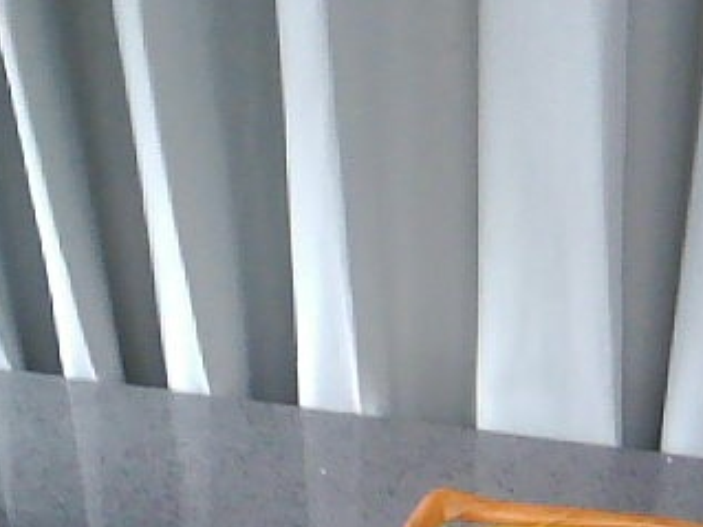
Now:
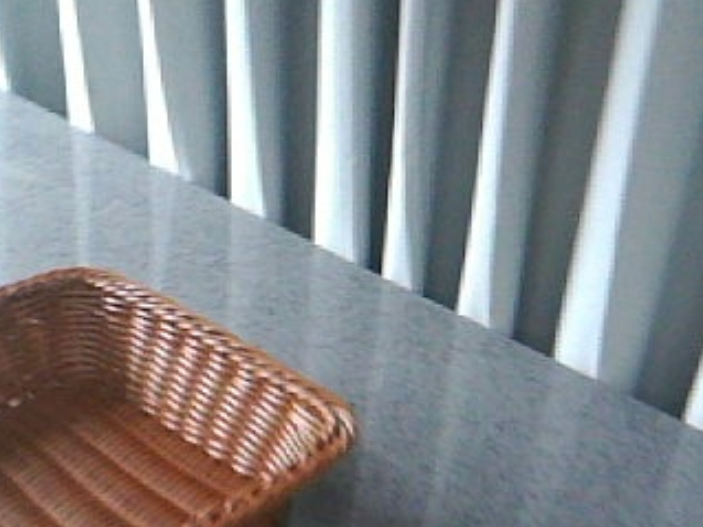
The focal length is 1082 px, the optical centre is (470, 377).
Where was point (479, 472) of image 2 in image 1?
[114, 494]
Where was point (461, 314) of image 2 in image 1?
[72, 374]
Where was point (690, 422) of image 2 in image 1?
[305, 405]
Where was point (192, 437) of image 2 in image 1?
out of view
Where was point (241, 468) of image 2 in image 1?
out of view
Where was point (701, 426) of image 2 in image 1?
[315, 405]
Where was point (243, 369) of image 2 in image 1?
out of view
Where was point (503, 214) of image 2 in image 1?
[83, 269]
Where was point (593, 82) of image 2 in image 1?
[129, 129]
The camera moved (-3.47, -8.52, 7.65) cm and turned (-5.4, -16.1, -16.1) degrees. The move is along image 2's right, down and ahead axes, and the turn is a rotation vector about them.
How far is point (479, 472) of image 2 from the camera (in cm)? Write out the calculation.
Same point in image 1: (114, 494)
Lens distortion: small
Corrected for the turn = (114, 494) rotated by (5.4, 16.1, 16.1) degrees = (424, 332)
Shift in y = 332 − 472 = -140 px
Pixels from centre = 332 − 377 = -45 px
Depth = (focal length × move down − pixels from centre × move ahead) ÷ shift = (1082 × (-8.52) − (-45) × 7.65) ÷ (-140) = (-9218.64 − (-344.25)) ÷ (-140) = -8874.39 ÷ (-140) = 63.4 cm
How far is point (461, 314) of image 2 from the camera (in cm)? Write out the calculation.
Same point in image 1: (72, 374)
Lens distortion: small
Corrected for the turn = (72, 374) rotated by (5.4, 16.1, 16.1) degrees = (416, 212)
Shift in y = 212 − 314 = -102 px
Pixels from centre = 212 − 377 = -165 px
Depth = (focal length × move down − pixels from centre × move ahead) ÷ shift = (1082 × (-8.52) − (-165) × 7.65) ÷ (-102) = (-9218.64 − (-1262.25)) ÷ (-102) = -7956.39 ÷ (-102) = 78.0 cm
